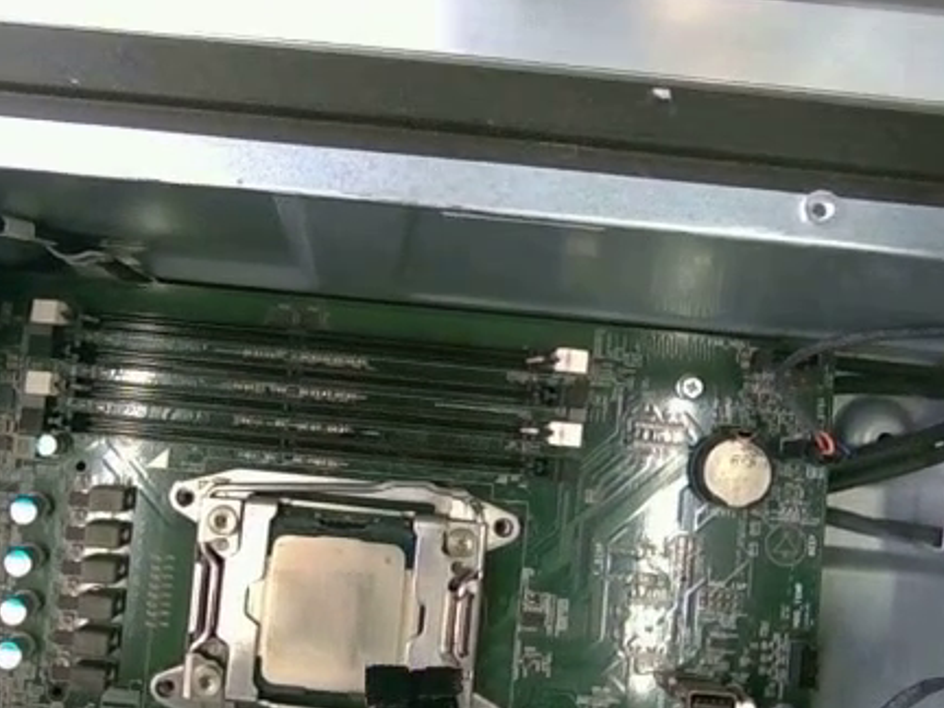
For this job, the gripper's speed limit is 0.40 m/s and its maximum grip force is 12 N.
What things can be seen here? A green circuit board with a processor in a metal frame, long black memory slots with white clips, a coin battery, screws, cables and a metal case.
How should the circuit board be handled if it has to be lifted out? Disconnect the power and cables, undo its screws, and hold it by the edges without touching the components.
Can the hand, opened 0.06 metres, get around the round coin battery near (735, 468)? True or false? True
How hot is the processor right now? I can't tell the processor's temperature from a photo.
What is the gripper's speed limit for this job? 0.40 m/s
